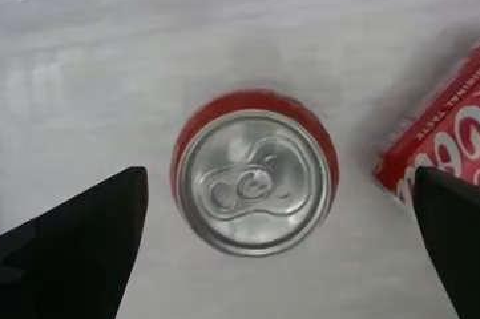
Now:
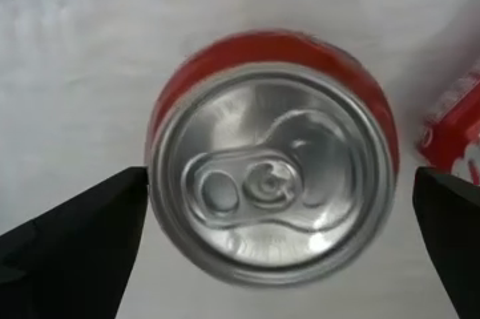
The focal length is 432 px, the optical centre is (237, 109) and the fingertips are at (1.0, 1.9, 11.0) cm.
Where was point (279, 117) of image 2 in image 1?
[257, 142]
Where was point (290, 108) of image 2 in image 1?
[264, 136]
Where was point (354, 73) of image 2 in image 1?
[304, 115]
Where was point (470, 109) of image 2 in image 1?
[407, 142]
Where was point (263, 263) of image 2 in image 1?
[253, 241]
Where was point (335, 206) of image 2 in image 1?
[297, 197]
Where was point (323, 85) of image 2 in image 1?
[285, 123]
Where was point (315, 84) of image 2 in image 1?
[280, 122]
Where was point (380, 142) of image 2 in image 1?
[321, 156]
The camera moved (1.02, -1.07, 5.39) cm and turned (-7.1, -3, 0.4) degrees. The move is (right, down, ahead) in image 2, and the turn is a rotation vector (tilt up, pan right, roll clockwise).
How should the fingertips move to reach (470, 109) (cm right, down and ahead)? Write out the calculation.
Same point in image 1: (407, 142)
Lens distortion: small
Without the rotation = (407, 142) rotated by (7.1, 3, -0.4) degrees = (433, 87)
Shift in x = 433 - 470 = -37 px
Pixels from centre = 433 - 237 = 196 px
Depth = (focal length * move right - pixels from centre * move ahead) / shift = (432 * 1.02 - 196 * 5.39) / (-37) = (440.64 - 1056.44) / (-37) = -615.8 / (-37) = 16.6 cm
Right of the camera = (x - centre x) * depth / focal length = (470 - 237) * 16.6 / 432 = 9.0 cm
Down from the camera = (y - centre y) * depth / focal length = (109 - 109) * 16.6 / 432 = 0.0 cm
Offset = (right, down, depth) - fingertips = (9.0, 0.0, 16.6) - (1.0, 1.9, 11.0) = (8.0, -1.9, 5.6) cm
Would the fingertips close on that exact spot? no
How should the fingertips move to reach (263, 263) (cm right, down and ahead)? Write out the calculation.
Same point in image 1: (253, 241)
Lens distortion: small
Without the rotation = (253, 241) rotated by (7.1, 3, -0.4) degrees = (276, 184)
Shift in y = 184 - 263 = -79 px
Pixels from centre = 184 - 109 = 75 px
Depth = (focal length * move down - pixels from centre * move ahead) / shift = (432 * (-1.07) - 75 * 5.39) / (-79) = (-462.24 - 404.25) / (-79) = -866.49 / (-79) = 11.0 cm
Right of the camera = (x - centre x) * depth / focal length = (263 - 237) * 11.0 / 432 = 0.7 cm
Down from the camera = (y - centre y) * depth / focal length = (263 - 109) * 11.0 / 432 = 3.9 cm
Offset = (right, down, depth) - fingertips = (0.7, 3.9, 11.0) - (1.0, 1.9, 11.0) = (-0.3, 2.0, 0.0) cm
Would the fingertips close on that exact spot? no
